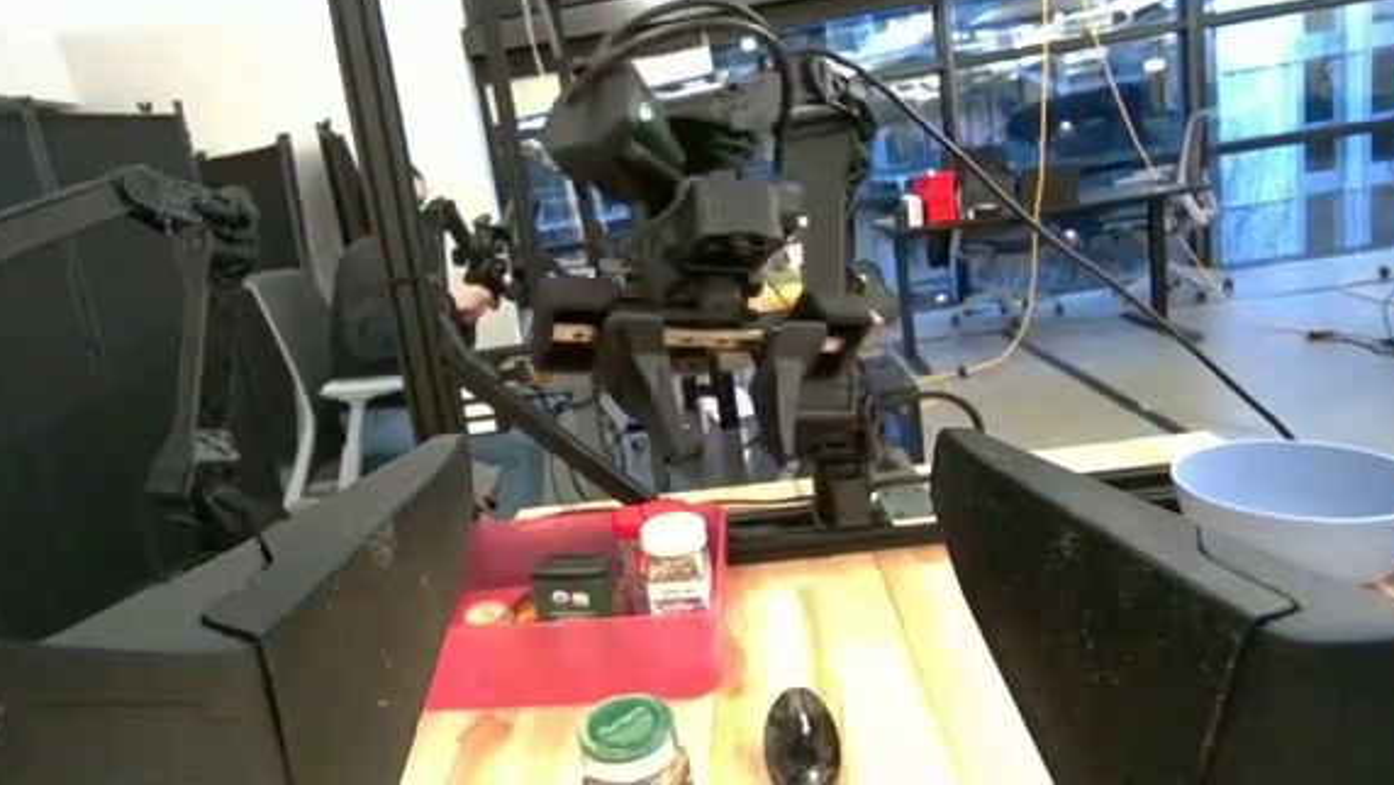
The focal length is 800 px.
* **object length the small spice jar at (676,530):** 2.7 in
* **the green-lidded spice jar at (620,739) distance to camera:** 13.7 in
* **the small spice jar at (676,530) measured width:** 1.7 in
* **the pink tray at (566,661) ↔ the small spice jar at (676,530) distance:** 4.6 in
